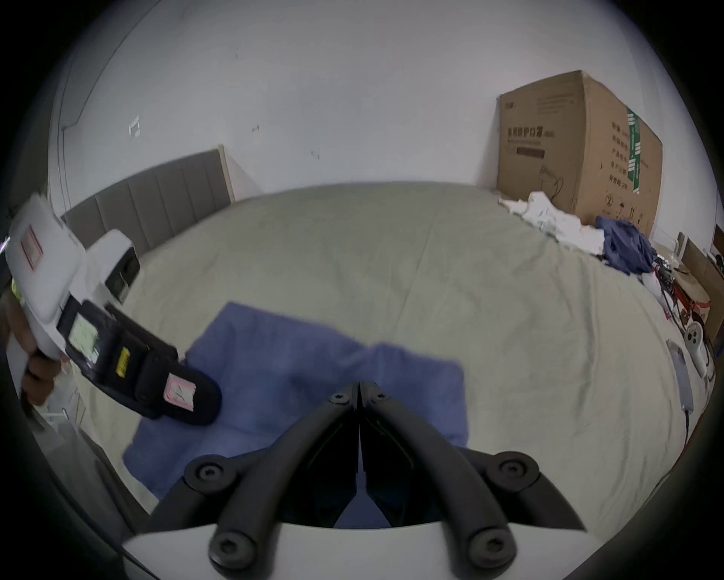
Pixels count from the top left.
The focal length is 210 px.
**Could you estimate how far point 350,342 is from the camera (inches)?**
7.7 in.

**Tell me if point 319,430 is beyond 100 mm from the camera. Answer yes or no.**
No.

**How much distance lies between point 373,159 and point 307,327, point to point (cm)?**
98.5 cm.

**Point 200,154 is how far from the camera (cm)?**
76.9 cm.

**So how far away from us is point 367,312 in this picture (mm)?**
231 mm.

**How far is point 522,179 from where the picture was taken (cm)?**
61.1 cm.

